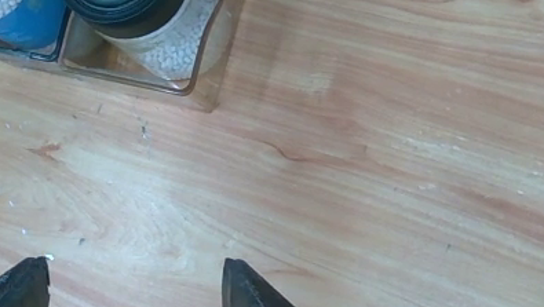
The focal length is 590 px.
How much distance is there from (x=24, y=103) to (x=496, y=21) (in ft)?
0.959

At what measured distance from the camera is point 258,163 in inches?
14.21

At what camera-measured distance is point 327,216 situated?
0.351 meters

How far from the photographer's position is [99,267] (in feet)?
1.197

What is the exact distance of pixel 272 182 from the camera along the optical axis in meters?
0.358

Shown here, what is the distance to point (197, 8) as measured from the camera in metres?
0.310

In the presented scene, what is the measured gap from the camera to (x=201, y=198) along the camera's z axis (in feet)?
1.190

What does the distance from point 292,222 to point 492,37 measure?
0.482 feet

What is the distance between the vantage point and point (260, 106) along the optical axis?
0.365 m

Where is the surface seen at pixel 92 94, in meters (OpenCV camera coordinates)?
(-0.119, -0.040, 0.382)

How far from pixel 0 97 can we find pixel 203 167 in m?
0.156

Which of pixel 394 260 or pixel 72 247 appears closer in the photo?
pixel 394 260

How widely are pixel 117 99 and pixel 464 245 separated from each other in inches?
8.76

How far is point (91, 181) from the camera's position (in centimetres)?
37.3

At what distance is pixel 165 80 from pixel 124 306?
0.144 meters

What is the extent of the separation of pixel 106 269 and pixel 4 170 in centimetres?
10.2

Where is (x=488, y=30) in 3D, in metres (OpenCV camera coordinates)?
(0.114, -0.066, 0.354)

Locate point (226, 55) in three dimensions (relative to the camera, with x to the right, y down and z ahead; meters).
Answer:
(-0.030, -0.060, 0.372)

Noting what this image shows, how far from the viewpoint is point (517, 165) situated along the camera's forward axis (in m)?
0.343

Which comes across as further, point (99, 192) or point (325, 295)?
point (99, 192)

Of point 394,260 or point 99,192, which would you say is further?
point 99,192
